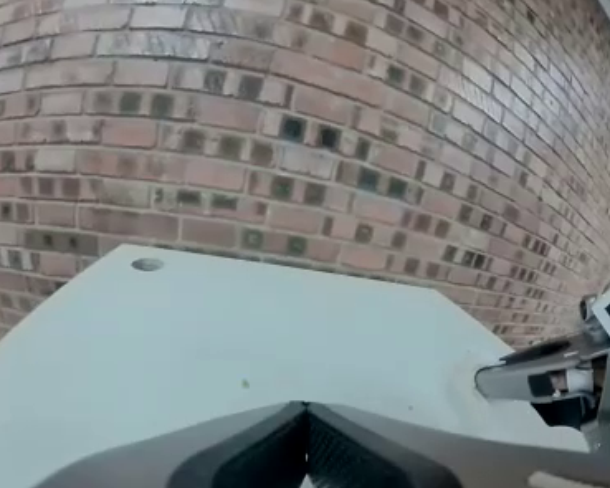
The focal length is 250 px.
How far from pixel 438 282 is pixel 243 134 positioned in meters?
0.641

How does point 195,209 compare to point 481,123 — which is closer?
point 195,209

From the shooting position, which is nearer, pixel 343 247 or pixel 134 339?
pixel 134 339

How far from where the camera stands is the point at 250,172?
1.627 ft

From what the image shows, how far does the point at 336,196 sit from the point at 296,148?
5.19 inches

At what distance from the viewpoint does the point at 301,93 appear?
0.473m

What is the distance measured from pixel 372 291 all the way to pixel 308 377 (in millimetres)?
331

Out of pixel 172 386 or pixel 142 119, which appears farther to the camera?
pixel 142 119

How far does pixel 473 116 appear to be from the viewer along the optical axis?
0.559m

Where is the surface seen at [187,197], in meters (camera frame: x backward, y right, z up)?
(-0.481, -0.237, 0.098)

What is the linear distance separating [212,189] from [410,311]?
47.2 cm

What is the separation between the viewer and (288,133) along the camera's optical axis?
49.0 cm

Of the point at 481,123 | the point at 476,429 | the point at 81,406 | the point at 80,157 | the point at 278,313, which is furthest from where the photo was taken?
the point at 481,123

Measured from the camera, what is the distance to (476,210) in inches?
25.19

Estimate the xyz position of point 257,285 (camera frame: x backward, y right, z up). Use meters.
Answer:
(-0.424, -0.084, -0.071)

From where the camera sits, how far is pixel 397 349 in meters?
0.323

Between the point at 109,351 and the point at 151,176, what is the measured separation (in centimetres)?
37.3

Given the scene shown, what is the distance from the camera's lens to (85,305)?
245 mm

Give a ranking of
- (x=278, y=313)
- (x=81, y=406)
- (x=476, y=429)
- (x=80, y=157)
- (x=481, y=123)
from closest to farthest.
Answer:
(x=81, y=406) < (x=476, y=429) < (x=278, y=313) < (x=80, y=157) < (x=481, y=123)

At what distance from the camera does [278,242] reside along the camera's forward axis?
548mm

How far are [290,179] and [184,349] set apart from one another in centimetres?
38.8

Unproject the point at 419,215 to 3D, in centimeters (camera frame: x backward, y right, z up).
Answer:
(-60.3, 28.7, 7.6)

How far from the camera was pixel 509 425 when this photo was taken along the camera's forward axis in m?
0.199
